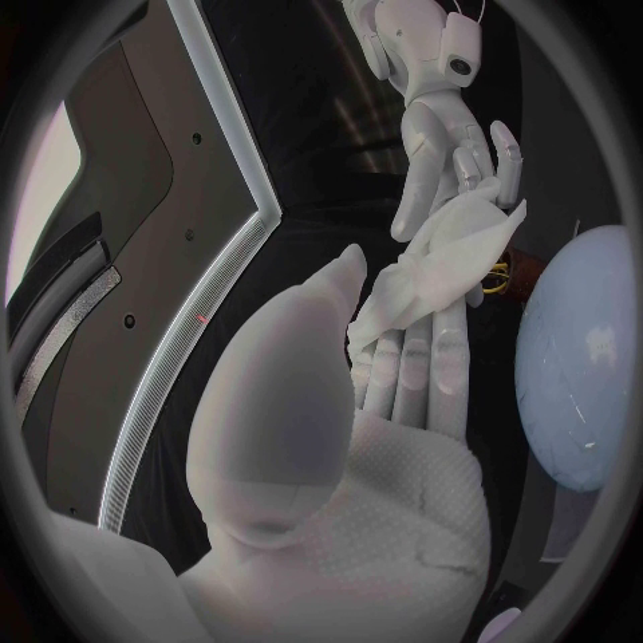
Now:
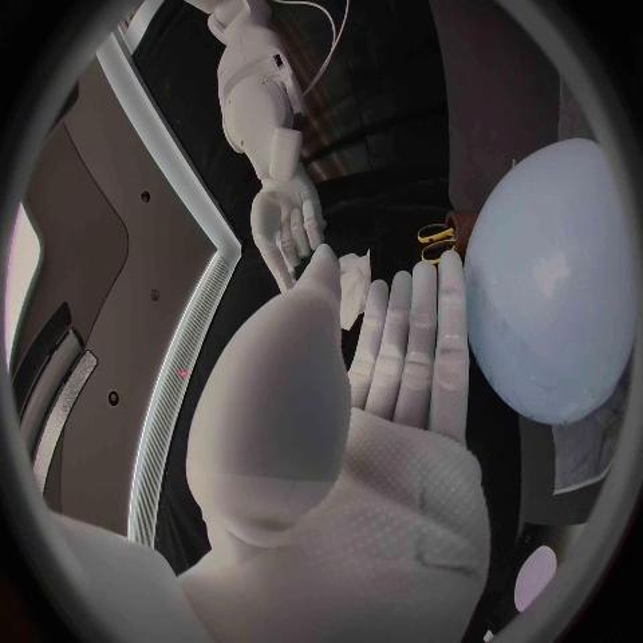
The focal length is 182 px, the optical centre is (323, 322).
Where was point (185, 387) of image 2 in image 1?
[201, 332]
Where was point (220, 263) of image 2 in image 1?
[258, 223]
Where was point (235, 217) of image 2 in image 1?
[280, 183]
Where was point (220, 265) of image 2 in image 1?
[257, 226]
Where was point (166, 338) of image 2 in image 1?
[192, 280]
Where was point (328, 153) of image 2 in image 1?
[383, 147]
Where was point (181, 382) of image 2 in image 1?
[198, 326]
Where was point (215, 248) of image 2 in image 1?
[256, 208]
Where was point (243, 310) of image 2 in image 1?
[273, 276]
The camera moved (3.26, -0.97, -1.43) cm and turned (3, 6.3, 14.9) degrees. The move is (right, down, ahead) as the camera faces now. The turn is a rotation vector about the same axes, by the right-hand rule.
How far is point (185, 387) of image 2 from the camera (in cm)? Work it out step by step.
In image 1: (201, 332)
Lens distortion: too large to triangulate
Depth by eye ≈ 104.2 cm
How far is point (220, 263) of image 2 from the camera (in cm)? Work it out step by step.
In image 1: (258, 223)
Lens distortion: too large to triangulate
Depth by eye ≈ 130.6 cm
